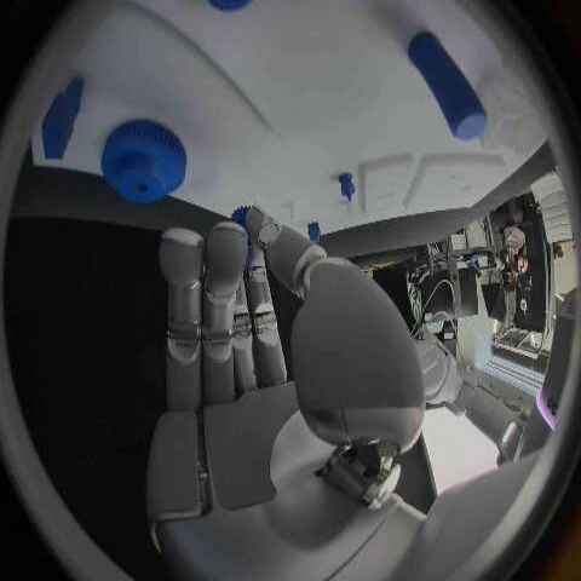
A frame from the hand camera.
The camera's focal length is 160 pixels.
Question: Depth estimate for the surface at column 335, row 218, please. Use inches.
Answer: 9.6 inches or so.

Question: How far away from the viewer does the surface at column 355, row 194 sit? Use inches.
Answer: About 6.7 inches.

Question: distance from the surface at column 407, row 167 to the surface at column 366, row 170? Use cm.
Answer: Approximately 4.3 centimetres.

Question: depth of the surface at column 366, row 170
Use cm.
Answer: Estimated at 12.4 centimetres.

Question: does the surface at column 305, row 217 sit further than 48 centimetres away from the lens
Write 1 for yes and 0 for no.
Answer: 0

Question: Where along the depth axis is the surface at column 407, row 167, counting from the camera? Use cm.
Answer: Looks like 11.3 centimetres.

